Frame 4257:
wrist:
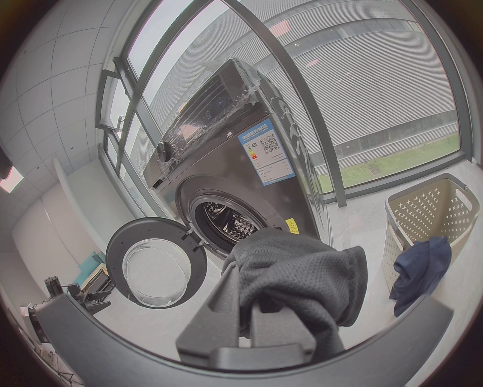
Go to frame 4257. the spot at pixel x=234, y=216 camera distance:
0.800 metres
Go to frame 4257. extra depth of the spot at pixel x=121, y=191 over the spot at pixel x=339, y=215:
2.062 metres
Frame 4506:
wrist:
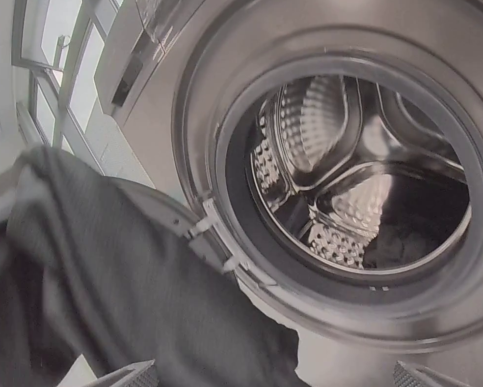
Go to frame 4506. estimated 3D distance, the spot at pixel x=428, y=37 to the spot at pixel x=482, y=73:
0.045 metres
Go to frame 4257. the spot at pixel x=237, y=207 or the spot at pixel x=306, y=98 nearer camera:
the spot at pixel x=237, y=207
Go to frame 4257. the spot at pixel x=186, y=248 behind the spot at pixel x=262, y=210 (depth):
0.197 metres
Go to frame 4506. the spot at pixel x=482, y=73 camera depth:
0.123 metres
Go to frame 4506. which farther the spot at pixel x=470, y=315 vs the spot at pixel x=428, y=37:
the spot at pixel x=470, y=315
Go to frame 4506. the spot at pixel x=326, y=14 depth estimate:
0.177 metres
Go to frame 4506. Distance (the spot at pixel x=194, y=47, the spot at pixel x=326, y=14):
0.141 metres
